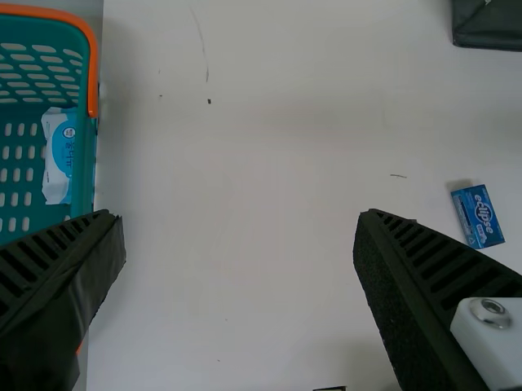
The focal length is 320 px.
Query: the small blue box at column 479, row 221, width
A. 7.8 centimeters B. 2.8 centimeters C. 4.0 centimeters D. 5.6 centimeters
Result: C
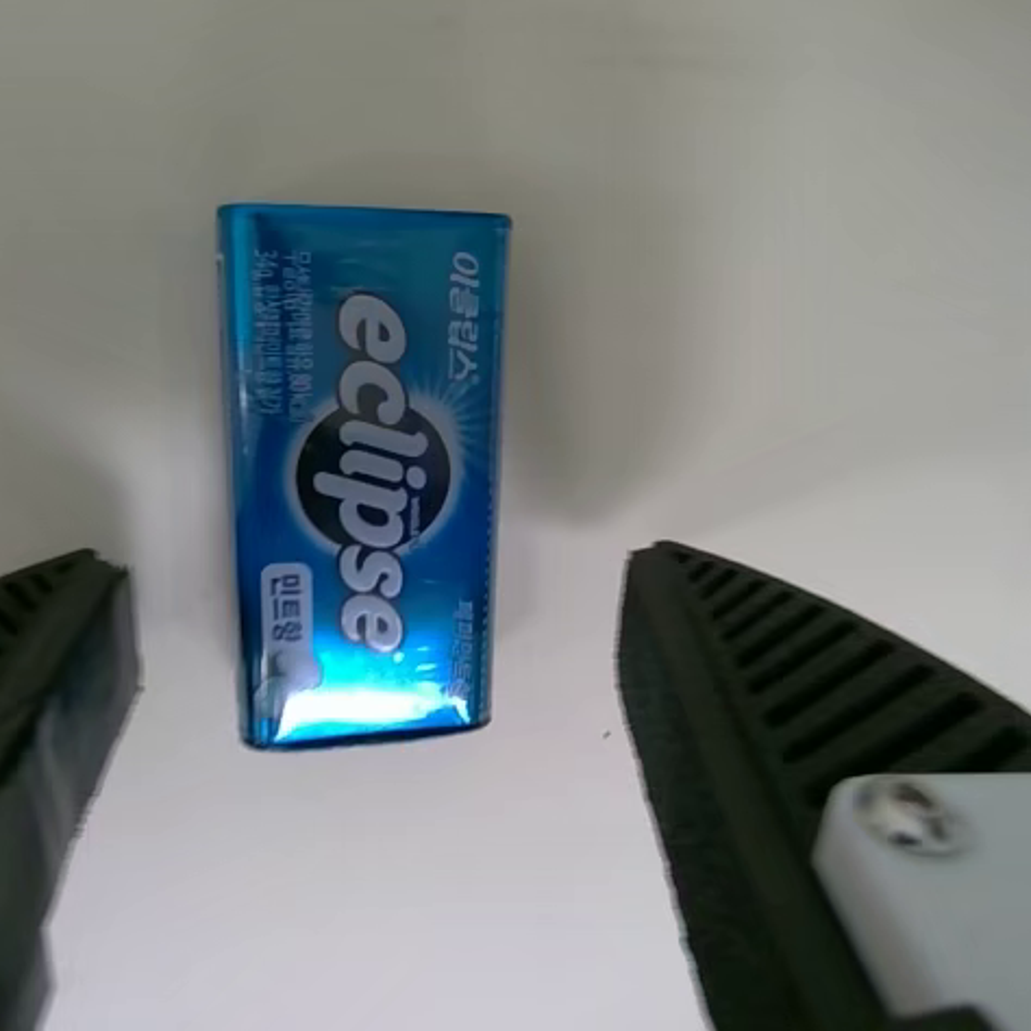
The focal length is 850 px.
Query: the blue box at column 359, row 312, width
A. 7.5 centimeters B. 3.5 centimeters C. 16.0 centimeters D. 1.7 centimeters
Result: B
